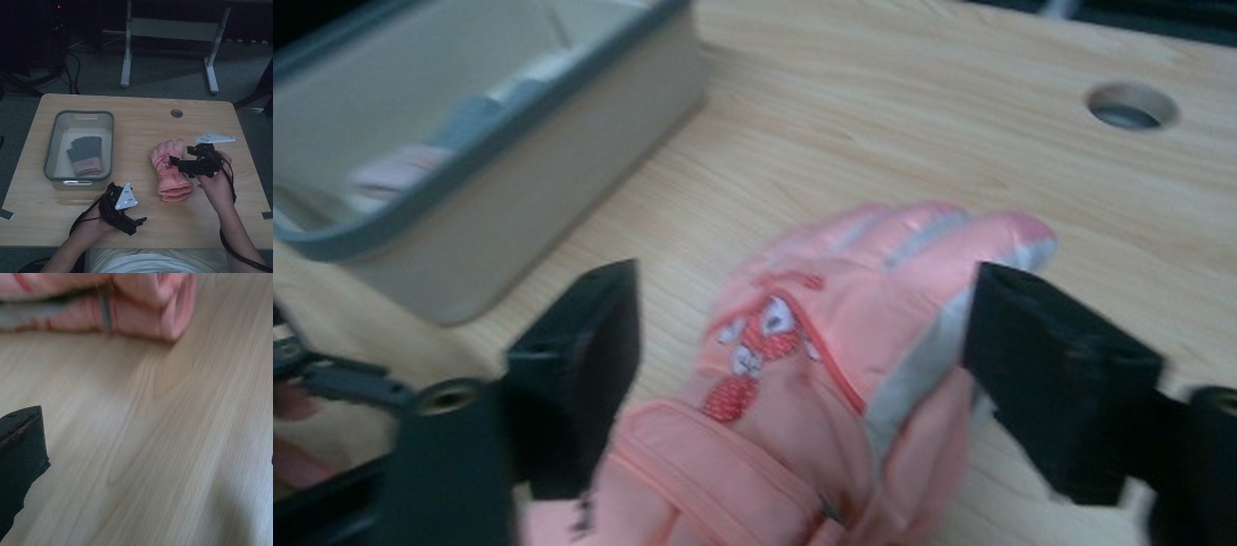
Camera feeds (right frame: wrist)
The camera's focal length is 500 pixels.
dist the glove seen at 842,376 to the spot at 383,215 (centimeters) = 20
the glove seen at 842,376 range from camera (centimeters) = 14
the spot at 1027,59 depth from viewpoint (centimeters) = 35
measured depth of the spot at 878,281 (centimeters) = 16
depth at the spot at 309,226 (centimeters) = 31
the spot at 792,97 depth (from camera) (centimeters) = 36
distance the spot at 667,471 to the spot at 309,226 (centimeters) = 33
